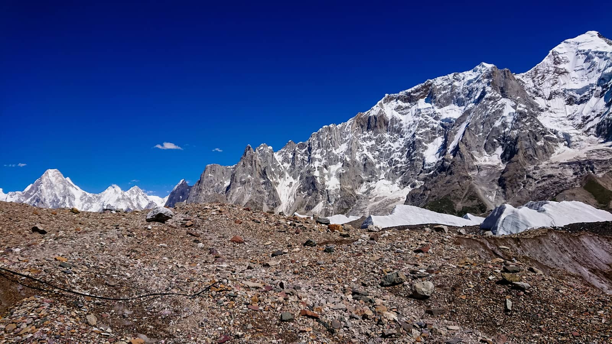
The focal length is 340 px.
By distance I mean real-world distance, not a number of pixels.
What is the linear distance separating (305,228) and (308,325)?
1301 cm

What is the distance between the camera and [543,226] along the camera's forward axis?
5316cm

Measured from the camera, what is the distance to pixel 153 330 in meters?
11.6

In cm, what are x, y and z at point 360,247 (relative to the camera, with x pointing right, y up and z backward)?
(350, -482, -2183)

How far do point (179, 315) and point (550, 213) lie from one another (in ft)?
246

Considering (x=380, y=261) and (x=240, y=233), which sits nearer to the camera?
(x=380, y=261)

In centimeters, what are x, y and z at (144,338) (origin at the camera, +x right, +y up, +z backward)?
(-527, -543, -1105)

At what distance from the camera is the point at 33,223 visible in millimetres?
20500

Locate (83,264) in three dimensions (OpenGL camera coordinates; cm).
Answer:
(-978, -408, -1496)

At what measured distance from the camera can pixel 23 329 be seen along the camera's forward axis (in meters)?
9.85

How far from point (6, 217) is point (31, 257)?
8156 mm

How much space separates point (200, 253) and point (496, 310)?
49.7 feet

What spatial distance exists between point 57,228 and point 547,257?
141ft

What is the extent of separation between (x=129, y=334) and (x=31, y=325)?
268 centimetres

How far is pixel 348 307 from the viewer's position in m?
14.5

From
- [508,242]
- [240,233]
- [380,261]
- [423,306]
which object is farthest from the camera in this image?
[508,242]

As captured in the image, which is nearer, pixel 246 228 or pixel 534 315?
pixel 534 315

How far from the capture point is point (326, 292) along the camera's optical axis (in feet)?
52.0

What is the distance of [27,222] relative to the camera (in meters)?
20.6

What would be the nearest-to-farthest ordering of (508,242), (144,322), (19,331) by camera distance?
1. (19,331)
2. (144,322)
3. (508,242)

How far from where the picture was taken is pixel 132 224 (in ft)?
74.3

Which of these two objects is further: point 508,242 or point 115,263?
point 508,242

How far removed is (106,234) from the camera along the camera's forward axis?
2012 centimetres
